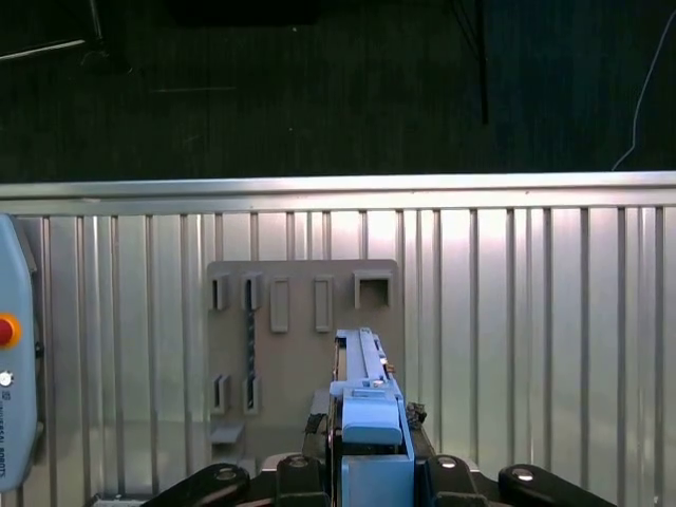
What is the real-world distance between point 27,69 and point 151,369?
1.320 metres

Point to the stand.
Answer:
[301,349]

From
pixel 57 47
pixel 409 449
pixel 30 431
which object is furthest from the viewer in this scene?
pixel 57 47

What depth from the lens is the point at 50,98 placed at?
1.288m

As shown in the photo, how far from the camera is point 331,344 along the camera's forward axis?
1.474 ft

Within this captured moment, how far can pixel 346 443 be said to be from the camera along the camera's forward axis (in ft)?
0.422

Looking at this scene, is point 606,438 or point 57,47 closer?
point 606,438

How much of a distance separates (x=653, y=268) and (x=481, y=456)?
0.276m

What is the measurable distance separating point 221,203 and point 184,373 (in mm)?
193

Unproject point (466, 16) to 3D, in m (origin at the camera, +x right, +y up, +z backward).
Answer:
(0.378, 0.707, -1.207)

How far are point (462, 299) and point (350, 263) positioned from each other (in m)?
0.128

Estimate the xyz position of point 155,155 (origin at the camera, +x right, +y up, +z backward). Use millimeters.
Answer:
(-558, 320, -1287)

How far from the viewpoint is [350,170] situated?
4.159 ft

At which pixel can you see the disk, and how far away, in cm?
(370,406), 13.8 cm

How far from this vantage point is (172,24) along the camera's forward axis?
1269mm

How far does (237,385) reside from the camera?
0.454 metres

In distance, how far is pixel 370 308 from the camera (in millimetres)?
449

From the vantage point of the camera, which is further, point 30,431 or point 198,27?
point 198,27

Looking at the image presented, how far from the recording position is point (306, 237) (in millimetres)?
457
